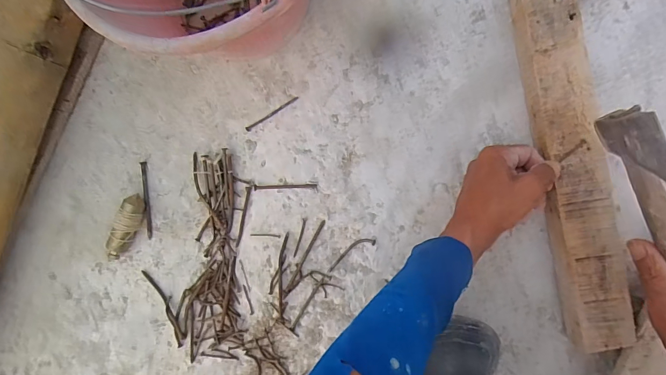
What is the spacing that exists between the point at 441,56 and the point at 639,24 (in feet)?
0.729

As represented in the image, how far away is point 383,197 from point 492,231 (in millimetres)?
134

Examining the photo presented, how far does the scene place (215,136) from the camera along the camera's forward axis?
0.463 m

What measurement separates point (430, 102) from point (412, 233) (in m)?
0.155

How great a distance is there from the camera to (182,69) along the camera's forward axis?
1.525 feet

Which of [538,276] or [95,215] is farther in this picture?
[95,215]

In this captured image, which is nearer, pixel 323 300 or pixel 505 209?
pixel 505 209

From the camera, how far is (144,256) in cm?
46.4

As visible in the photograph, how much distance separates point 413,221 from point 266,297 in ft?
0.647

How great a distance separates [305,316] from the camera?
1.472 ft

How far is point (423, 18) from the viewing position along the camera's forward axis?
446 mm

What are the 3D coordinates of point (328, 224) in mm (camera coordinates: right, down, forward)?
(-5, 44, 451)

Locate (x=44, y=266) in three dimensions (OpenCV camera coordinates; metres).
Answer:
(-0.360, 0.098, 0.470)

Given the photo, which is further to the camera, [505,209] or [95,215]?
[95,215]

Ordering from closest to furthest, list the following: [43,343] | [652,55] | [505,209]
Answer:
[505,209]
[652,55]
[43,343]

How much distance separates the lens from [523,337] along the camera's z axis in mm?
432

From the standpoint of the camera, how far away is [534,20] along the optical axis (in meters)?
0.397

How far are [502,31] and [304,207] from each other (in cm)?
30.9

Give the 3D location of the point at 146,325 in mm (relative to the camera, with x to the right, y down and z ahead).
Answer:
(-230, 170, 463)

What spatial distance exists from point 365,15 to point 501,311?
38.2 centimetres

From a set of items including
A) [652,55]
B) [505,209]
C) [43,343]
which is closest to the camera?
[505,209]

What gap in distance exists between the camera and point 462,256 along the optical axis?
0.332 meters

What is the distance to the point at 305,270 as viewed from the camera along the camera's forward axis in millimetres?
448
